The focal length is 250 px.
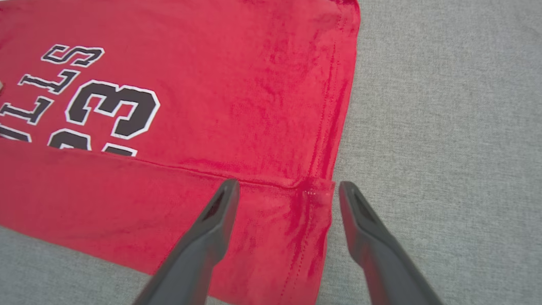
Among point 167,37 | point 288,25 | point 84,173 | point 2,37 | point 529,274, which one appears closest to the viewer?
point 529,274

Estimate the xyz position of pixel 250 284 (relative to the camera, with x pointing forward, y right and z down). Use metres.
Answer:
(0.141, -0.012, 0.075)

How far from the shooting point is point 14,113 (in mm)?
219

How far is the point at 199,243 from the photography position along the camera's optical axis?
7.2 cm

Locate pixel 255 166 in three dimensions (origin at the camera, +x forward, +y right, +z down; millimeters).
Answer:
(168, -10, 10)

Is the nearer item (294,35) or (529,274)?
(529,274)

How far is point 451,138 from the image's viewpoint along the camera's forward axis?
16.4 cm

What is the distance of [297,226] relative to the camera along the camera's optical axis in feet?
0.49

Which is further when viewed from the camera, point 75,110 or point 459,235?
point 75,110

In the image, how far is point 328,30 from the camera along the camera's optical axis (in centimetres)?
20.2

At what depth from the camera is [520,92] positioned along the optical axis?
17.3 centimetres

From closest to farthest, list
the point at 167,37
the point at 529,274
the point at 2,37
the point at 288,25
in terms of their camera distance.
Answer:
the point at 529,274 < the point at 288,25 < the point at 167,37 < the point at 2,37

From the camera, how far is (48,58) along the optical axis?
9.55 inches

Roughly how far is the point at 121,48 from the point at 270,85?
0.15 meters

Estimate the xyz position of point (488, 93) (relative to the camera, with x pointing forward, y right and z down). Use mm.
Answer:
(175, 156, -43)

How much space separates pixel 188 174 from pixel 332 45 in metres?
0.14

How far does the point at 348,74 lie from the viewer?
18.7 centimetres

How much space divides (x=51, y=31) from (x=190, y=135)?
21.5cm

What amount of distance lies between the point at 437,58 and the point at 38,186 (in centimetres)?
31.8

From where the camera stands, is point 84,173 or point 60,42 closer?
point 84,173

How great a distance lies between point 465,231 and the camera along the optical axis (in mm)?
141

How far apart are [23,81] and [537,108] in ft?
1.40

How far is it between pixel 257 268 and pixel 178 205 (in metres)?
0.07
